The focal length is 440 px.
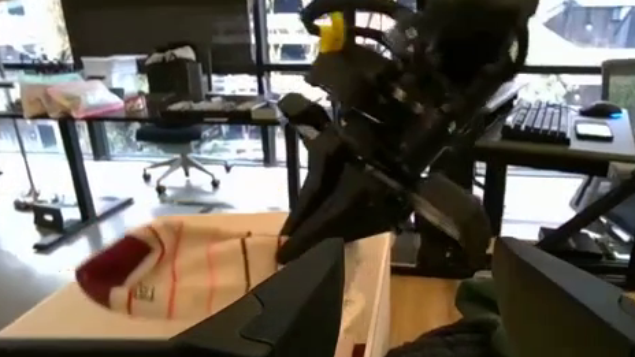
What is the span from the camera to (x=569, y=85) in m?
3.093

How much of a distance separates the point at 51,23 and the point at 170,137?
56.22 inches

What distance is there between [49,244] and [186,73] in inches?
47.91

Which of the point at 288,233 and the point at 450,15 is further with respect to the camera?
the point at 288,233

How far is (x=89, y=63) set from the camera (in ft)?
8.489

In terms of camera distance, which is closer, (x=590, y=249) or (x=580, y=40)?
(x=590, y=249)

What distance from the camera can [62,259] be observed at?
2.503 meters

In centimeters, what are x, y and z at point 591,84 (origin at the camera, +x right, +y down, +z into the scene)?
(203.2, -70.3, 305.4)

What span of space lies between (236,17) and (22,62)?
5.638 ft

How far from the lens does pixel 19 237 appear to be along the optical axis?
2.763m

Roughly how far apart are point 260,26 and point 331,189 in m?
3.329

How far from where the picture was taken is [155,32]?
3.457 metres

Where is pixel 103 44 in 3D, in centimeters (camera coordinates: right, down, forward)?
(-160.7, -101.7, 355.2)

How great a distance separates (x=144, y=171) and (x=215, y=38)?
44.92 inches

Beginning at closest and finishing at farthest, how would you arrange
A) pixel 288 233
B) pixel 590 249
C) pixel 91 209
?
pixel 288 233, pixel 590 249, pixel 91 209

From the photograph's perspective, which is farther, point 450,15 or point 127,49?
point 127,49

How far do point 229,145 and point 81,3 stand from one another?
1474 mm

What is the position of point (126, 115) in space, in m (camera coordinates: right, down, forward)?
(-0.928, -0.310, 2.294)

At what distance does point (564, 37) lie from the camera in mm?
3049

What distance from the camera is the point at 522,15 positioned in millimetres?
236

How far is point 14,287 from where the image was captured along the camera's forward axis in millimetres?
2248

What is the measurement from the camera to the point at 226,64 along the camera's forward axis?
3.458 meters

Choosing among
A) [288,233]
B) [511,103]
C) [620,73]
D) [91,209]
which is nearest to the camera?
[288,233]
